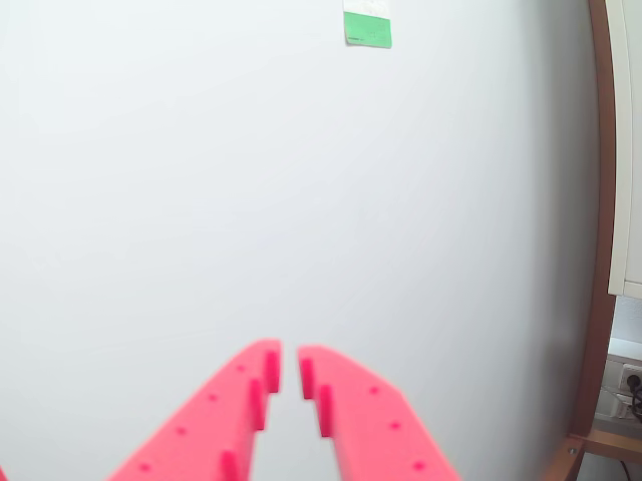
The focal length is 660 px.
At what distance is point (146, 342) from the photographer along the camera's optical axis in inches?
11.05

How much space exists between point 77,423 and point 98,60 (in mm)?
144

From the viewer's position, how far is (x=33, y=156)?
0.749 ft

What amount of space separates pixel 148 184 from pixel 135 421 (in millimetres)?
104

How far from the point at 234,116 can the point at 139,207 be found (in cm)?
6.5

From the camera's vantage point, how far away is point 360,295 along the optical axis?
414mm

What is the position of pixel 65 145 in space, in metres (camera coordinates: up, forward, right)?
(0.034, 0.237, -0.103)

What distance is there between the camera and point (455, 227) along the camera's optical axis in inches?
20.13

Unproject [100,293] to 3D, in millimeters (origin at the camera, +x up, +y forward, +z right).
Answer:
(-22, 259, -97)

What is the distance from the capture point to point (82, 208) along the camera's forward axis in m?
0.247

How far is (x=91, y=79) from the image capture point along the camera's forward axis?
9.50 inches

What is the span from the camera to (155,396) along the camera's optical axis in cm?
28.9

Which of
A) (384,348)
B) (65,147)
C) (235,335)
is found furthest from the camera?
(384,348)

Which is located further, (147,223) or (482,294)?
(482,294)

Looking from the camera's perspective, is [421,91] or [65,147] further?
[421,91]

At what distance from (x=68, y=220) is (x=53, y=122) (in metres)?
0.037

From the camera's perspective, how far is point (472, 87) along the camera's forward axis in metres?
0.500

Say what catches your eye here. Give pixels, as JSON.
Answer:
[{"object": "green-and-white sticker", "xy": [367, 25]}]
